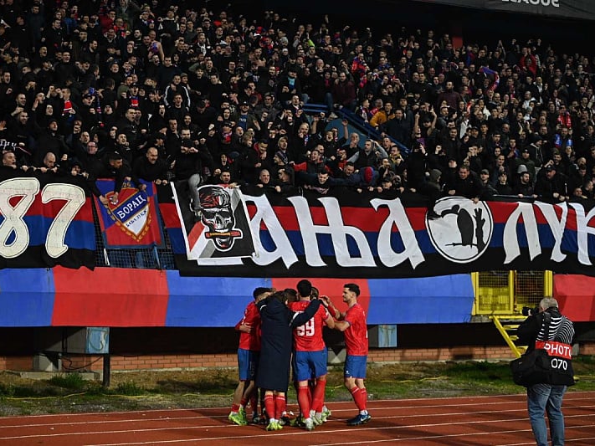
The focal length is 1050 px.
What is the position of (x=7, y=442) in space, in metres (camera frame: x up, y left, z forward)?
(-2.53, 3.35, 12.09)

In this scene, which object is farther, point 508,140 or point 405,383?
point 508,140

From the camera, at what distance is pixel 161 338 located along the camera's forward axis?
1796 centimetres

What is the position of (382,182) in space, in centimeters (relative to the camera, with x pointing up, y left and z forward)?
(74, -158, 1945)

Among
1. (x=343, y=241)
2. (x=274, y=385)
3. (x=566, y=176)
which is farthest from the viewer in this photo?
(x=566, y=176)

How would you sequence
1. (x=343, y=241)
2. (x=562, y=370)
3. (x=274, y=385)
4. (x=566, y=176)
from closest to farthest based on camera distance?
(x=562, y=370) < (x=274, y=385) < (x=343, y=241) < (x=566, y=176)

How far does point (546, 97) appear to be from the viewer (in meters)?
27.5

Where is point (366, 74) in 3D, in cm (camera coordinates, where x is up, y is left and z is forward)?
(352, -165, 2492)

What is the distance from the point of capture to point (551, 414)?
10962mm

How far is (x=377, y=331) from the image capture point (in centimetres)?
1903

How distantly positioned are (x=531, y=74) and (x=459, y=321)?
11.9 metres

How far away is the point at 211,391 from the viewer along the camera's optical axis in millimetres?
17285

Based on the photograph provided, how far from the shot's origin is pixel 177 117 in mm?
18341

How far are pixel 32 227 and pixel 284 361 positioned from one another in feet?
14.5

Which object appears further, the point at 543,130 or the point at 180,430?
the point at 543,130

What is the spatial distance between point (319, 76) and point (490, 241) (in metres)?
6.51

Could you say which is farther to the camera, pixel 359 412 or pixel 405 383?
pixel 405 383

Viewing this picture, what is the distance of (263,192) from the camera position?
1739 cm

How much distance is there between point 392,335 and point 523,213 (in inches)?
135

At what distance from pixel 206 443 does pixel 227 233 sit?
504 cm

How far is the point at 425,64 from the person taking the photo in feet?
87.4

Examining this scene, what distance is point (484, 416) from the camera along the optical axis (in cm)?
1582

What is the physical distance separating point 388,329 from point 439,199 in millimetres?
2542
